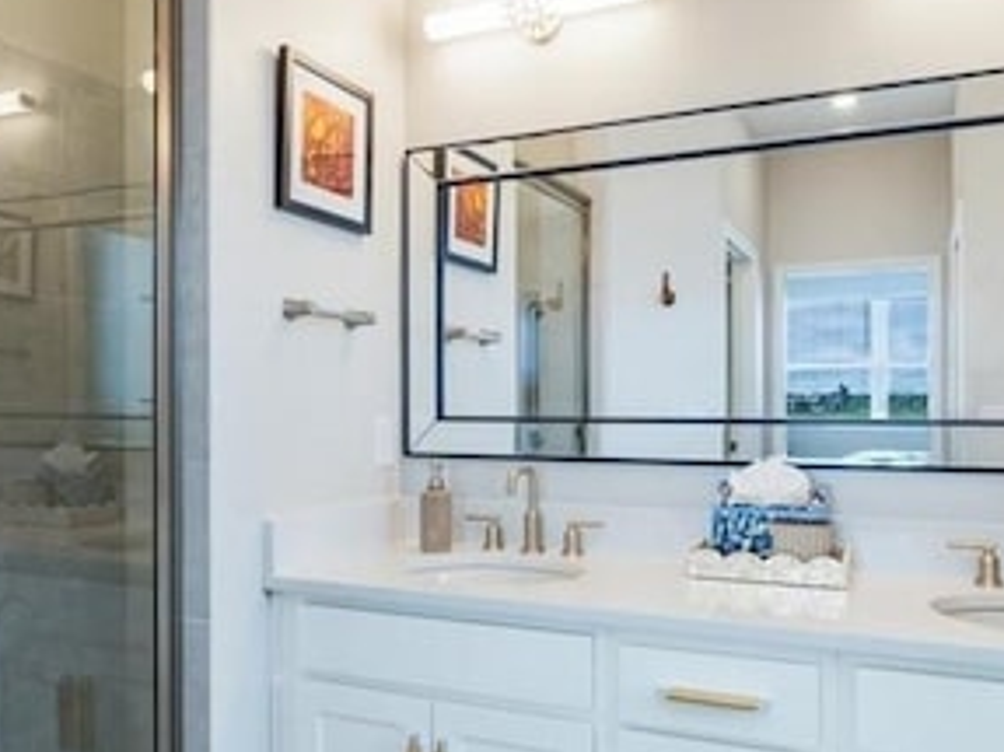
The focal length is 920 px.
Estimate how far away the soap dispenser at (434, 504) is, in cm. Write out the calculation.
Edge pixels: (436, 465), (436, 554)
Physical span ≈ 21.3 cm
Span in pixels = 554 - 465 = 89 px
Distance = focal length × physical span / span in pixels = 920 × 21.3 / 89 = 220.2 cm
